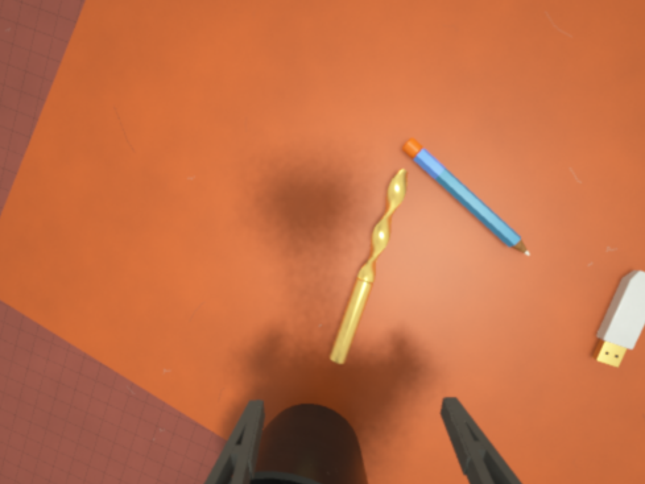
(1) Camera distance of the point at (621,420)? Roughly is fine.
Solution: 0.19 m.
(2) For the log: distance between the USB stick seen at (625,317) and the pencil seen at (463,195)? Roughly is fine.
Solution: Roughly 0.11 m in a straight line.
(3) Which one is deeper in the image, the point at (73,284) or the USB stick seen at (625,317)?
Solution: The point at (73,284) is the more distant one.
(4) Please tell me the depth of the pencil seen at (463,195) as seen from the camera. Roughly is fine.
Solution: 0.19 m or so.
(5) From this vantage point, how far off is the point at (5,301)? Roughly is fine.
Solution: 0.24 m, roughly.
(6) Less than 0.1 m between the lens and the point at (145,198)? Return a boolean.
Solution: false
